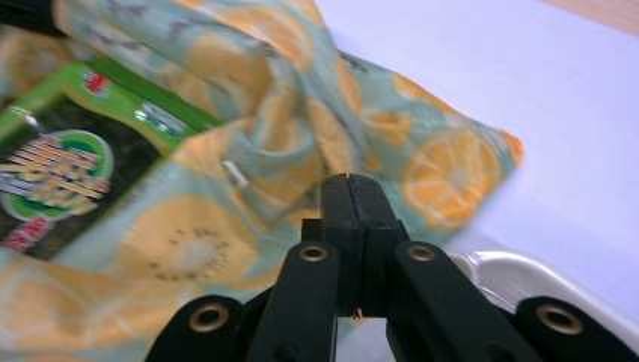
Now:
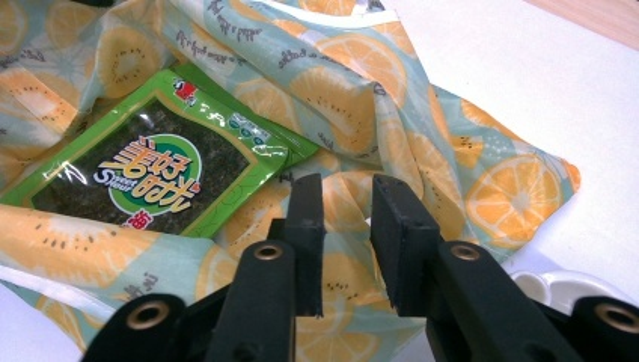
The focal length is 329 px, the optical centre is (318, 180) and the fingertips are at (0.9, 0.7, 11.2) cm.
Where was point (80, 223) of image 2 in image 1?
out of view
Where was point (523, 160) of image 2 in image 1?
[457, 134]
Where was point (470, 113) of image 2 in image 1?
[403, 88]
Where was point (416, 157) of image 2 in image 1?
[312, 126]
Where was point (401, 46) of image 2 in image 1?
[308, 15]
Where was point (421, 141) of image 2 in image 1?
[318, 109]
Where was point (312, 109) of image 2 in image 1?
[213, 84]
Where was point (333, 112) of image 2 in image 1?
[229, 83]
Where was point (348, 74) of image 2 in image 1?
[238, 36]
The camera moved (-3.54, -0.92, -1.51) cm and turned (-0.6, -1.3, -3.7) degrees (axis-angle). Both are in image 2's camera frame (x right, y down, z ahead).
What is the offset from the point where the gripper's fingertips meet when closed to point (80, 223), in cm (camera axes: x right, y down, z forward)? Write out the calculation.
In image 1: out of view, so can't triangulate
Estimated depth ≈ 10.0 cm
Right of the camera = (x - centre x) × depth / focal length = (80 - 318) × 10.0 / 329 = -7.2 cm
Down from the camera = (y - centre y) × depth / focal length = (223 - 180) × 10.0 / 329 = 1.3 cm
Offset = (right, down, depth) - fingertips = (-7.2, 1.3, 10.0) - (0.9, 0.7, 11.2) = (-8.1, 0.6, -1.2) cm
Between the fingers? no
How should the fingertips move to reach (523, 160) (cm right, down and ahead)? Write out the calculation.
In image 1: (457, 134)
Lens distortion: small
With the camera's turn undone = (457, 134) rotated by (0.6, 1.3, 3.7) degrees = (469, 139)
Disparity in x = 469 - 523 = -54 px
Pixels from centre = 469 - 318 = 151 px
Depth = (focal length × move right - pixels from centre × move ahead) / disparity = (329 × (-3.54) - 151 × (-1.51)) / (-54) = (-1164.66 - (-228.01)) / (-54) = -936.65 / (-54) = 17.3 cm
Right of the camera = (x - centre x) × depth / focal length = (523 - 318) × 17.3 / 329 = 10.8 cm
Down from the camera = (y - centre y) × depth / focal length = (160 - 180) × 17.3 / 329 = -1.1 cm
Offset = (right, down, depth) - fingertips = (10.8, -1.1, 17.3) - (0.9, 0.7, 11.2) = (9.9, -1.8, 6.1) cm
Between the fingers? no
